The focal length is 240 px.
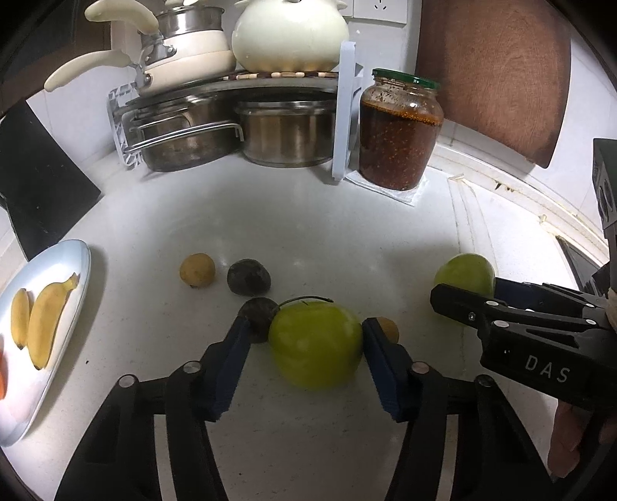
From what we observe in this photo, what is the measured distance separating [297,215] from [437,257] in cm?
14.1

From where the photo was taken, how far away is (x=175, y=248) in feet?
0.641

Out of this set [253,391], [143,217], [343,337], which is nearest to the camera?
[343,337]

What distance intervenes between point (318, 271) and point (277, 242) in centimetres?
4.7

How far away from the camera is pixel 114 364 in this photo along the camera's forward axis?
0.117 metres

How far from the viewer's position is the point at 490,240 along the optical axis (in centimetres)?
21.8

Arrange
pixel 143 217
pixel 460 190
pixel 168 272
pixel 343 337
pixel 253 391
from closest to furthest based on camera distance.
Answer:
pixel 343 337, pixel 253 391, pixel 168 272, pixel 143 217, pixel 460 190

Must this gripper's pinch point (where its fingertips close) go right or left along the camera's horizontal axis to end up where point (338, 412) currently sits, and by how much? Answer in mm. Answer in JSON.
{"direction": "right", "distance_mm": 19}

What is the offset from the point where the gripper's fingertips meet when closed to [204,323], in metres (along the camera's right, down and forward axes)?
(-0.068, 0.007, 0.017)

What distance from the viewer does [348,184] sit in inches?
10.88

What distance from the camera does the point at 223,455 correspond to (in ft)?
0.296

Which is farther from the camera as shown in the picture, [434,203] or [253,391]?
[434,203]

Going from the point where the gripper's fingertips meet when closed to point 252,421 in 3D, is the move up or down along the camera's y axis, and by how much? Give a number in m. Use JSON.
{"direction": "down", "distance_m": 0.053}

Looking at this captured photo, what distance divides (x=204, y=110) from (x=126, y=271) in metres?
0.241

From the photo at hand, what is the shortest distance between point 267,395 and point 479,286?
14.3cm

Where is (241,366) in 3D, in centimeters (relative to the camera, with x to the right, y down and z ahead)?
(-2.8, 4.6, 9.4)

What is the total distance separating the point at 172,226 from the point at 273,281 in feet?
0.440

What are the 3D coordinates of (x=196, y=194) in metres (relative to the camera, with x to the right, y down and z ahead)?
(-0.133, -0.082, 0.259)

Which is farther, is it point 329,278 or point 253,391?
point 329,278

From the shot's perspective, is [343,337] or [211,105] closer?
[343,337]

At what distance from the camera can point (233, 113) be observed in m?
0.283

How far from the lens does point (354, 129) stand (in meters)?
0.262

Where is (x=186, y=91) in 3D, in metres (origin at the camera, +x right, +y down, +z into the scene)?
(-0.152, -0.218, 0.215)

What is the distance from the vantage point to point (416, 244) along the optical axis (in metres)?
0.206

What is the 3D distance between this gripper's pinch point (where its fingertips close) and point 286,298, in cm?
3.7

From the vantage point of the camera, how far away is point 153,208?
242 millimetres

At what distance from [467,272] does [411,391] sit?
0.098 meters
